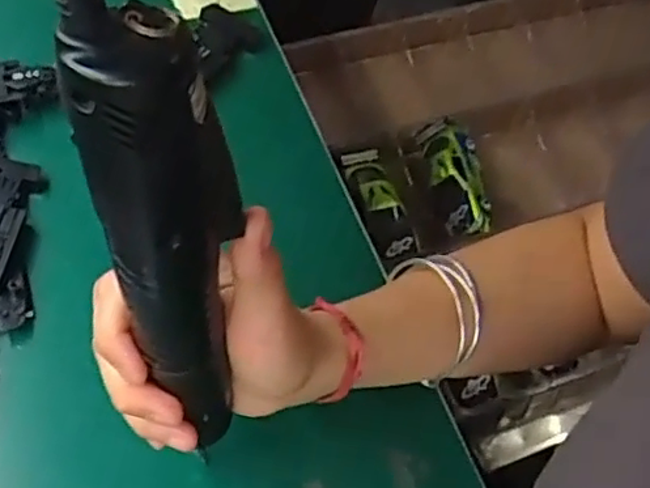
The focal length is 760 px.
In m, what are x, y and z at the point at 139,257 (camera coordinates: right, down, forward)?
(-0.058, 0.004, 0.236)

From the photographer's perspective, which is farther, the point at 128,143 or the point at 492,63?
the point at 492,63

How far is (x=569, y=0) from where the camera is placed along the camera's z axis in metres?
0.929

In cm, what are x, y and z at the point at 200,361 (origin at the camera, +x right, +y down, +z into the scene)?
(-4.7, 4.4, 28.4)

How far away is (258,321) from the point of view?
28.3 cm

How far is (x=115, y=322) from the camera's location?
27.7cm

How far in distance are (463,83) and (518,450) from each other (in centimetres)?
42.1

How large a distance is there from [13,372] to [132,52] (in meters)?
0.255

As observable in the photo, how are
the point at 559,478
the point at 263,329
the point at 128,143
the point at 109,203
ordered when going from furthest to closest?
the point at 559,478, the point at 263,329, the point at 109,203, the point at 128,143

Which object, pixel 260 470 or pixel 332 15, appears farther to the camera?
pixel 332 15

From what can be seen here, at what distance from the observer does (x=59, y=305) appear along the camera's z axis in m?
0.418

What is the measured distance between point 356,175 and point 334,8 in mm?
268

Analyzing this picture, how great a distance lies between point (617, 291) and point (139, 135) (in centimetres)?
30.5

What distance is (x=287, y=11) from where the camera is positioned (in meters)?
0.881

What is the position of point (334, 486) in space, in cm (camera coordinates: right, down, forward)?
(0.4, 11.9, 37.7)

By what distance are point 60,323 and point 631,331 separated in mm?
314

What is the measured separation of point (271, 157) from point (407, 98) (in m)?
0.307

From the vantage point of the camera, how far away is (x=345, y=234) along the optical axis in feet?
2.066

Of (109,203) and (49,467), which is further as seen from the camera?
(49,467)

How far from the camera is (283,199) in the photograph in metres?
0.607

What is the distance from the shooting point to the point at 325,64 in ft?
2.697

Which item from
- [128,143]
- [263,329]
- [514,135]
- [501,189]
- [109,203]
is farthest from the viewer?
[514,135]

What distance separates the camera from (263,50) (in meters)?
0.533
